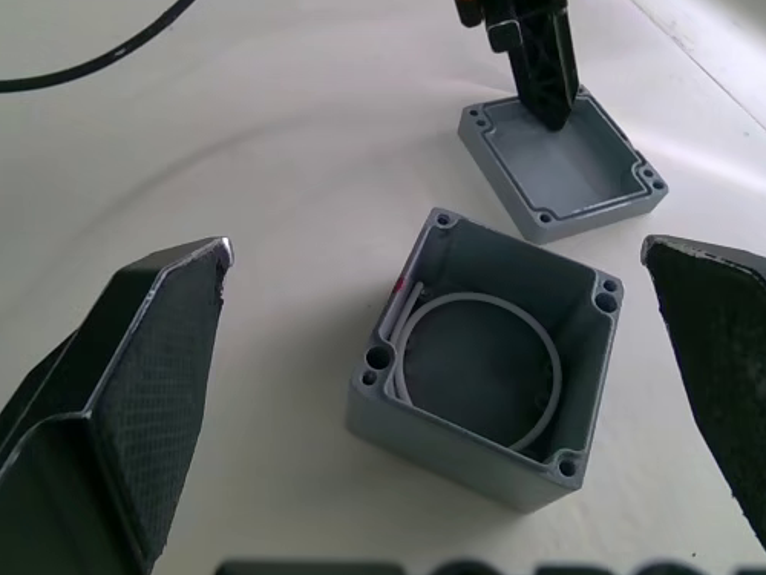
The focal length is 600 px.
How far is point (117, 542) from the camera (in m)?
0.07
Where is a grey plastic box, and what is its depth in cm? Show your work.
Pixel: (477, 373)
Endpoints: (446, 476), (546, 252)
Size in pixels = sqrt((546 - 446)^2 + (476 - 252)^2) = 245 px
Physical size: about 8.1 cm
Distance from the camera = focal length * physical size / size in pixels = 600 * 8.1 / 245 = 19.8 cm
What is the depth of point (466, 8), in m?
0.25
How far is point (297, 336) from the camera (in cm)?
22.2
